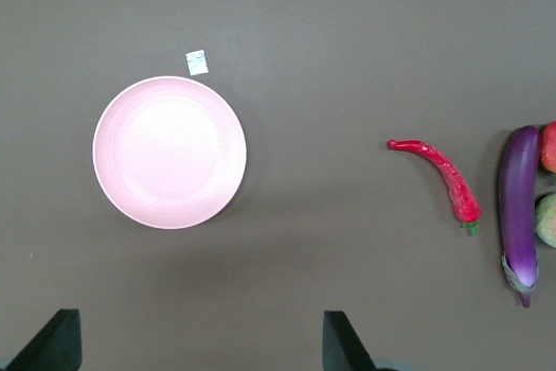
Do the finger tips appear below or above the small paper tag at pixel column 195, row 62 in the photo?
below

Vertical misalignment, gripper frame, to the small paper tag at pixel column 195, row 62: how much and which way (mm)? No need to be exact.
164 millimeters up

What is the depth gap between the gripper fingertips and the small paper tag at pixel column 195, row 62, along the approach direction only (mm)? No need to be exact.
about 393 millimeters

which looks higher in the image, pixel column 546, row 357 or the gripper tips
the gripper tips

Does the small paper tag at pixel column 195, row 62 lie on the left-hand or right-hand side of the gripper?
left

